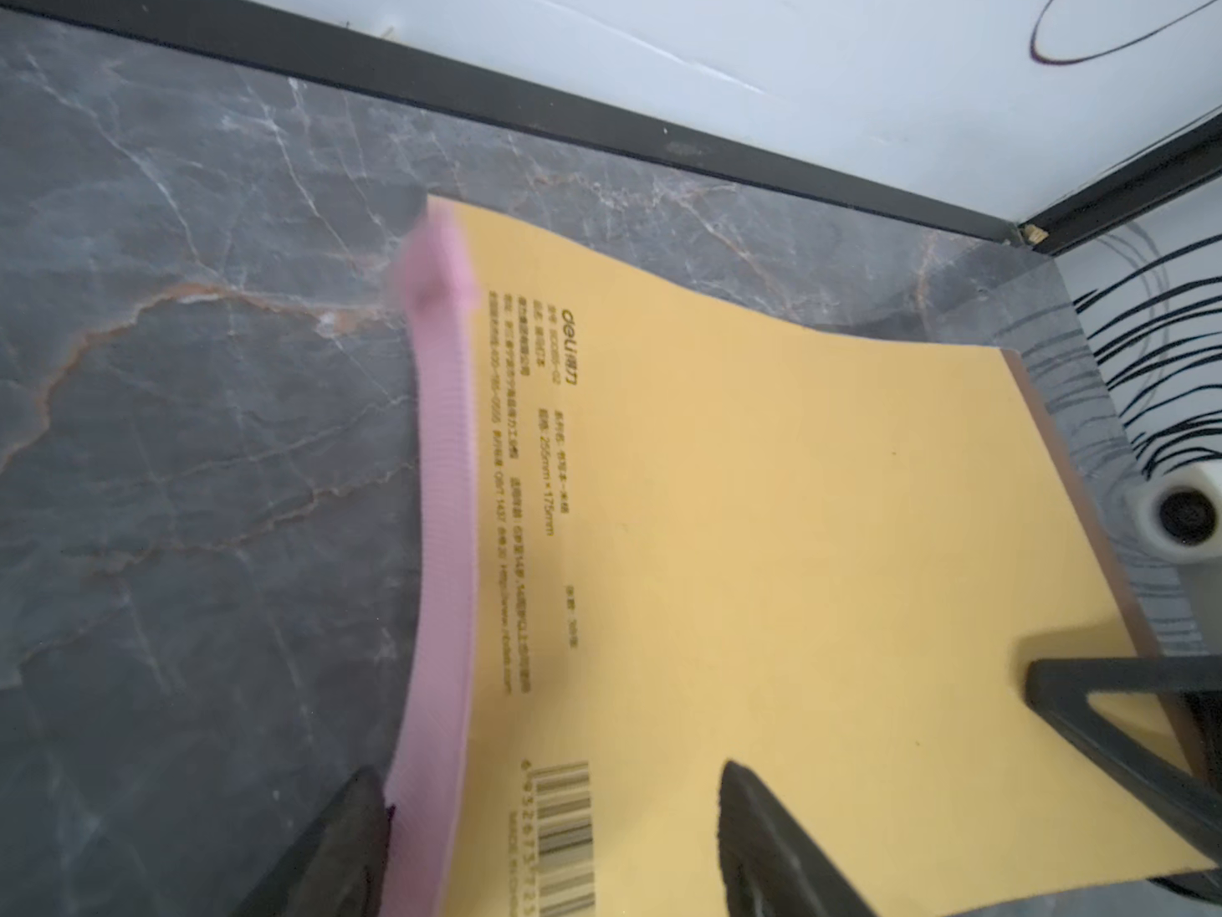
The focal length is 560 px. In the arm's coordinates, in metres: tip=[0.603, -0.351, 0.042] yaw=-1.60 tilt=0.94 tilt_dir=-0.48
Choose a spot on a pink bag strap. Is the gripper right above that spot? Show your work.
Pink bag strap: at (445, 482)
Spot straight below the gripper: (500, 780)
Error right in the picture ~ -0.014 m
Error up in the picture ~ 0.056 m
Picture right, in the arm's axes = (cos(yaw), sin(yaw)) = (cos(-1.60), sin(-1.60)) = (-0.029, -1.000)
Picture up, in the arm's axes = (-sin(yaw), cos(yaw)) = (1.000, -0.029)
Move = error right * picture right + error up * picture up = -0.014 * (-0.029, -1.000) + 0.056 * (1.000, -0.029) = (0.056, 0.012) m
Goal = tip + move = (0.603, -0.351) + (0.056, 0.012) = (0.659, -0.339) m
Distance to move = sqrt(0.056**2 + 0.012**2) = 0.057 m
Lined up (within 0.02 m)? 0.057 >= 0.02, so no
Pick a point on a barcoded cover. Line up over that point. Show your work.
Barcoded cover: at (759, 526)
Spot straight below the gripper: (500, 780)
Error right in the picture ~ 0.079 m
Error up in the picture ~ 0.057 m
Picture right, in the arm's axes = (cos(yaw), sin(yaw)) = (cos(-1.60), sin(-1.60)) = (-0.029, -1.000)
Picture up, in the arm's axes = (-sin(yaw), cos(yaw)) = (1.000, -0.029)
Move = error right * picture right + error up * picture up = 0.079 * (-0.029, -1.000) + 0.057 * (1.000, -0.029) = (0.055, -0.081) m
Goal = tip + move = (0.603, -0.351) + (0.055, -0.081) = (0.658, -0.432) m
Distance to move = sqrt(0.055**2 + (-0.081)**2) = 0.098 m
Lined up already (within 0.02 m)? 0.098 >= 0.02, so no
